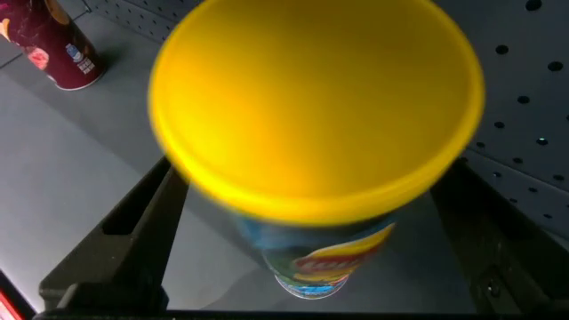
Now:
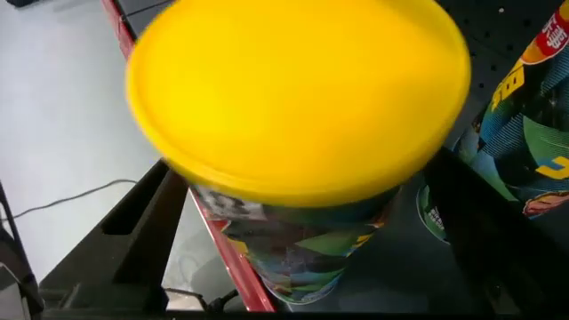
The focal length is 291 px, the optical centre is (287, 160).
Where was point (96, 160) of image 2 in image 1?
out of view
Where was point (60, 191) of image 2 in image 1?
out of view
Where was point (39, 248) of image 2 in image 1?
out of view
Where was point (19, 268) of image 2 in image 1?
out of view
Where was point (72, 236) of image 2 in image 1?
out of view
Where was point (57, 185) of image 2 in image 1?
out of view
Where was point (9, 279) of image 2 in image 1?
out of view
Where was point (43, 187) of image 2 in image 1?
out of view
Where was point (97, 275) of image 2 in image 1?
on the gripper
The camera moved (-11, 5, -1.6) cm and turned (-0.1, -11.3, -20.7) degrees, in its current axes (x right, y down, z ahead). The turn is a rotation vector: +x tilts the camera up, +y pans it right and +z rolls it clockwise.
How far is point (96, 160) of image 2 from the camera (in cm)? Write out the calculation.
In image 1: out of view, so can't triangulate
Depth ~ 124.7 cm
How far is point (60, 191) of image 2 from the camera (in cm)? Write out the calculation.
In image 1: out of view, so can't triangulate
Depth ~ 119.8 cm
